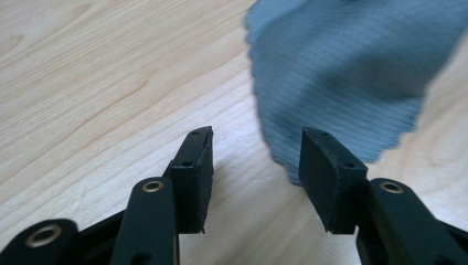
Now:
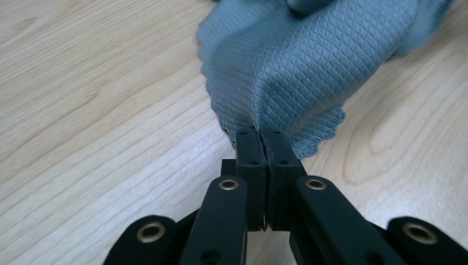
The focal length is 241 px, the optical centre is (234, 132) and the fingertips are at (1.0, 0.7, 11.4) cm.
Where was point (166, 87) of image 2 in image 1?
[214, 79]
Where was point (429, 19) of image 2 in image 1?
out of view
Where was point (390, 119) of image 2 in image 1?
[454, 130]
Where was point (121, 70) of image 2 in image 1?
[171, 59]
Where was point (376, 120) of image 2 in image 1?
[439, 131]
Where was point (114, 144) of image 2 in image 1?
[163, 132]
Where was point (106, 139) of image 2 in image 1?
[156, 127]
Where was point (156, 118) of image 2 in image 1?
[204, 110]
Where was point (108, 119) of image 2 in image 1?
[158, 108]
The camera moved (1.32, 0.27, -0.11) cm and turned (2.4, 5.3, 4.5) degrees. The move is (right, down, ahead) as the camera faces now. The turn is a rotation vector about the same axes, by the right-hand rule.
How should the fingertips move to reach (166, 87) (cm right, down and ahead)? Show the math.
In image 1: (214, 79)
Lens distortion: small
Without the rotation = (214, 79) rotated by (-2.4, -5.3, -4.5) degrees = (188, 91)
Parallax in x = 188 − 166 = 22 px
Pixels from centre = 188 − 234 = -46 px
Depth = (focal length × move right − pixels from centre × move ahead) / parallax = (241 × 1.32 − (-46) × (-0.11)) / 22 = (318.12 − 5.06) / 22 = 313.06 / 22 = 14.2 cm
Right of the camera = (x − centre x) × depth / focal length = (166 − 234) × 14.2 / 241 = -4.0 cm
Down from the camera = (y − centre y) × depth / focal length = (87 − 132) × 14.2 / 241 = -2.7 cm
From the fingertips = (right, down, depth) − fingertips = (-4.0, -2.7, 14.2) − (1.0, 0.7, 11.4) = (-5.0, -3.4, 2.8) cm
Would the fingertips close on that exact spot? no
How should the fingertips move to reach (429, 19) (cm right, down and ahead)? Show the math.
In image 1: out of view, so can't triangulate
Estimated depth ≈ 15.2 cm
Right of the camera ≈ 12.5 cm
Down from the camera ≈ -7.3 cm
From the fingertips = (right, down, depth) − fingertips = (12.5, -7.3, 15.2) − (1.0, 0.7, 11.4) = (11.5, -8.0, 3.8) cm
Would the fingertips close on that exact spot? no
